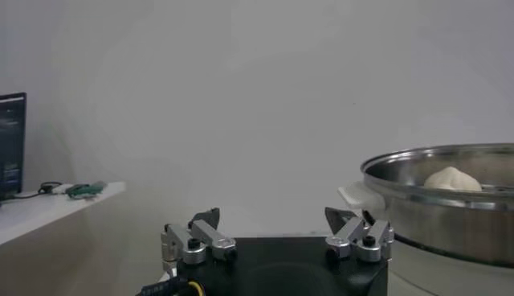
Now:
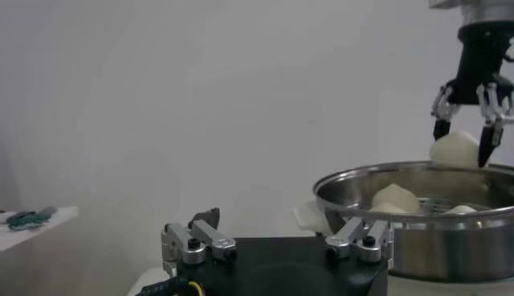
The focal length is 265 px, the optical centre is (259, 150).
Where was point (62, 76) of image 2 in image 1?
[111, 58]
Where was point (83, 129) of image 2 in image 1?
[129, 109]
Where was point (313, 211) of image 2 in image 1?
[363, 190]
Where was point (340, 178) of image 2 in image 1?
[391, 159]
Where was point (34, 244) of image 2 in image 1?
[87, 216]
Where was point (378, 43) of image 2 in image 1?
[434, 17]
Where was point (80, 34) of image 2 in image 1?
[127, 17]
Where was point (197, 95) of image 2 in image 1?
[238, 75]
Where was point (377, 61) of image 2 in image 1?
[432, 37]
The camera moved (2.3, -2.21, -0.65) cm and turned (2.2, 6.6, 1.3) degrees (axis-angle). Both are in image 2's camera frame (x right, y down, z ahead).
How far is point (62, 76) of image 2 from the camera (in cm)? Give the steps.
In image 1: (111, 58)
Lens distortion: small
With the camera's turn undone = (111, 58) rotated by (-2.2, -6.6, -1.3) degrees = (68, 67)
Disparity in y = 67 - 76 = -9 px, too small to triangulate
Depth ≈ 67.6 cm
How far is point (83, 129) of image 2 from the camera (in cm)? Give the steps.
In image 1: (129, 109)
Lens distortion: small
With the camera's turn undone = (129, 109) rotated by (-2.2, -6.6, -1.3) degrees = (89, 120)
Disparity in y = 120 - 129 = -9 px, too small to triangulate
Depth ≈ 68.9 cm
